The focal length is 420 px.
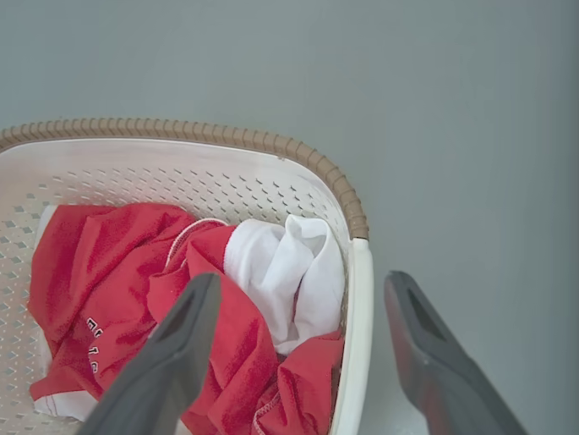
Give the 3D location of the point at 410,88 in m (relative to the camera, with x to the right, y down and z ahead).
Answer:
(0.105, -0.111, 0.367)

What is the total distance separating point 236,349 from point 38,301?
0.164 meters

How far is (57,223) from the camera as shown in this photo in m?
0.310

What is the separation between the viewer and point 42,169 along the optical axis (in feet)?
1.001

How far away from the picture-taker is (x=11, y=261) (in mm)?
313

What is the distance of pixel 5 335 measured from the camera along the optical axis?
0.303 metres

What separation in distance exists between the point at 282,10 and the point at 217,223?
244 millimetres

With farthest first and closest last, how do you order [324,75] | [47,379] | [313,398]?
1. [324,75]
2. [47,379]
3. [313,398]

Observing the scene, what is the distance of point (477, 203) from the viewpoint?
1.058 ft

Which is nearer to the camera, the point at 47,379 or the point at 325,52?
the point at 47,379

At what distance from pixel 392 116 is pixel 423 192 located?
7.4cm

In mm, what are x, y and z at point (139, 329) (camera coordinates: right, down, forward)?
(-106, 79, 290)

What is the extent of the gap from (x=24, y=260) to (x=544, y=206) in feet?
1.309

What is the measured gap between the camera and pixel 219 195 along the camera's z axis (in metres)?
0.299

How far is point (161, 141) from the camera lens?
270 millimetres

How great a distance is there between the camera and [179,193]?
1.017 ft

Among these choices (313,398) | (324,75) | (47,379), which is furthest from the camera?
(324,75)

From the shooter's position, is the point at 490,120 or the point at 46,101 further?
the point at 46,101

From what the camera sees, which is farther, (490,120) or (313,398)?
(490,120)

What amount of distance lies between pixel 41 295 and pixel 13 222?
58mm

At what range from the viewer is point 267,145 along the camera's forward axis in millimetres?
241

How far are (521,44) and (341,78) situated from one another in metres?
0.153

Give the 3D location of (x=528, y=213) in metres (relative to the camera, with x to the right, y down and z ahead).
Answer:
(0.185, -0.004, 0.309)
